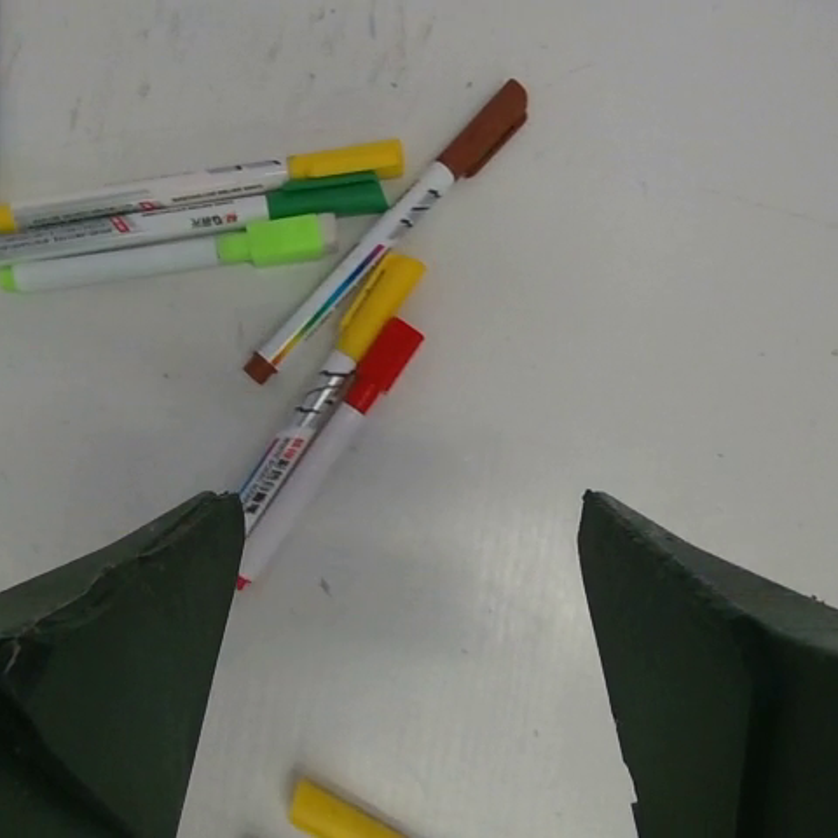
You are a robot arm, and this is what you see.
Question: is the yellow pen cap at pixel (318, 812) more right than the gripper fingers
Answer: No

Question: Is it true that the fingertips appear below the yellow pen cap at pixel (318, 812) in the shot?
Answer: No

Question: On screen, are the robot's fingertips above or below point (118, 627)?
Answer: Above

